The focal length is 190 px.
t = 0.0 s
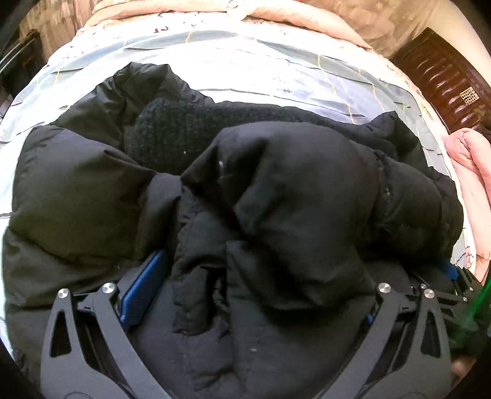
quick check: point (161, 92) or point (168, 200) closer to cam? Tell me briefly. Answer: Closer: point (168, 200)
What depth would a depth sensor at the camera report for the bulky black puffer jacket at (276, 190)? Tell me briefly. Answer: Looks like 6.4 cm.
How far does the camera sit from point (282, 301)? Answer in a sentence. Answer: I'd estimate 6.4 cm.
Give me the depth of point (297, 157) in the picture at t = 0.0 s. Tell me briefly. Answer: About 6.2 cm from the camera.
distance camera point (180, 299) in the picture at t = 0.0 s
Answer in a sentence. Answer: I'd estimate 7.5 cm.
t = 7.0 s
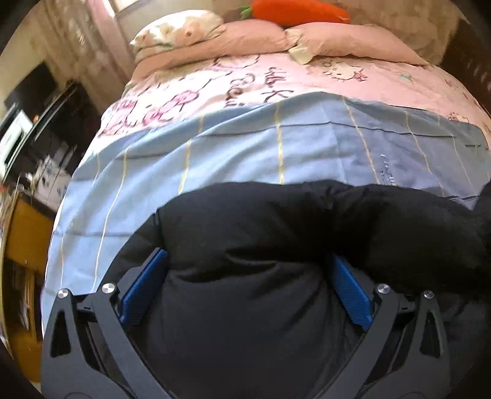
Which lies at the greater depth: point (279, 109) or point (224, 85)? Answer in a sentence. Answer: Point (224, 85) is the more distant one.
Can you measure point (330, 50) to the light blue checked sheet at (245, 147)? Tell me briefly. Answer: ~50.3 cm
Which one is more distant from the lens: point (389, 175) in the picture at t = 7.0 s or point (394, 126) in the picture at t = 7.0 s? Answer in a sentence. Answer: Point (394, 126) in the picture at t = 7.0 s is the more distant one.
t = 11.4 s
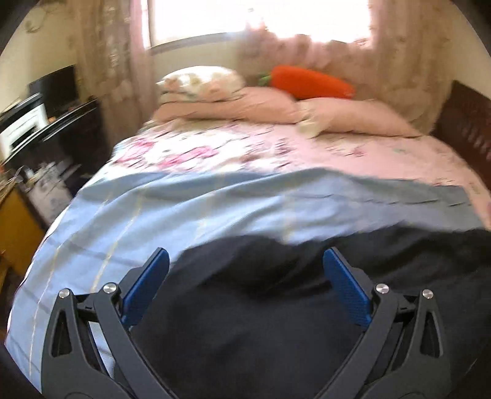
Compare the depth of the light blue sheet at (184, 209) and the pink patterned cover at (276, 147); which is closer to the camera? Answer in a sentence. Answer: The light blue sheet sits closer.
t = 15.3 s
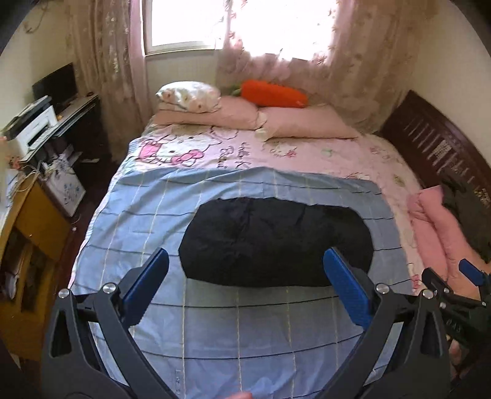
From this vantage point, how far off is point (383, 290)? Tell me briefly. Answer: Estimated at 6.0 cm.
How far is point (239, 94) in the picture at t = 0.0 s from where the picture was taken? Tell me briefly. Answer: Looks like 23.1 cm.
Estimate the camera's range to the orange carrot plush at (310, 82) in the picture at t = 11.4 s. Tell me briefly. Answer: Estimated at 78.3 cm.
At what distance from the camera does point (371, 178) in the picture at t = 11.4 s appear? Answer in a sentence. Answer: I'd estimate 40.6 cm.
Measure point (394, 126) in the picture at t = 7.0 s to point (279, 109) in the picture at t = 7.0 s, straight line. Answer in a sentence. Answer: I'd say 25.4 cm.
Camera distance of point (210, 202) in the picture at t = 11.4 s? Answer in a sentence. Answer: The depth is 34.6 cm.
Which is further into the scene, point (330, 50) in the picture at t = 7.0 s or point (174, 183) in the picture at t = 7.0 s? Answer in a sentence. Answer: It would be point (330, 50) in the picture at t = 7.0 s.
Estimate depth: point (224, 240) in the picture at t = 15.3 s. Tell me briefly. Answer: Maybe 48.5 cm.
